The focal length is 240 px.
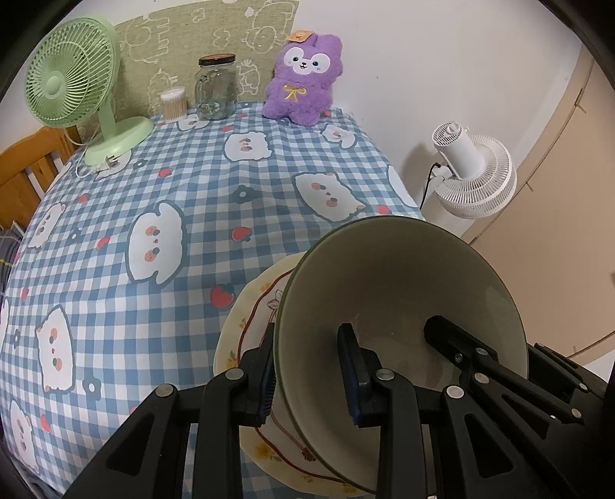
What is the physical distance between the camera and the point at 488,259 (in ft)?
3.167

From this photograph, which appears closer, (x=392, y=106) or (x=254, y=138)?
(x=254, y=138)

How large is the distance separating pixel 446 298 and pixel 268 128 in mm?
410

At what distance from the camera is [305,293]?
0.303ft

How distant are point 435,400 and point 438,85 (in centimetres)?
75.0

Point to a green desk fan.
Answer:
[73, 84]

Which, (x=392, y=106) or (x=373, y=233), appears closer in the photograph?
(x=373, y=233)

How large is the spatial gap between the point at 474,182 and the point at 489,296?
1.904 feet

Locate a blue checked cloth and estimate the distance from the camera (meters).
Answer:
[153,191], 0.263 meters

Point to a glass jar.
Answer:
(215, 88)

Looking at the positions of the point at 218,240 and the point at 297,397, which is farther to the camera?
the point at 218,240

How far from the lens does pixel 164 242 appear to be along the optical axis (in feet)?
0.743

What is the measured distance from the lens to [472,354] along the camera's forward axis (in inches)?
3.39

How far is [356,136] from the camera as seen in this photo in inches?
15.68

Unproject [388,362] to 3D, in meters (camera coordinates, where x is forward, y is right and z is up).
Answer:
(0.131, 0.048, -0.057)

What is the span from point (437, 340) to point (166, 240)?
27.0 cm

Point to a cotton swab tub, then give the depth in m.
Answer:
(174, 103), 0.330 m

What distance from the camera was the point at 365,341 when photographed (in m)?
0.134

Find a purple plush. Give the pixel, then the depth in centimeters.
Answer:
(303, 77), 33.4 centimeters

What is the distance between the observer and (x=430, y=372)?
12.7 centimetres

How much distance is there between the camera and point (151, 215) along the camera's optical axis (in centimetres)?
24.1

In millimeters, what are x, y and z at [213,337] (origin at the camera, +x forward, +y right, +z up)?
(189, -84, -61)
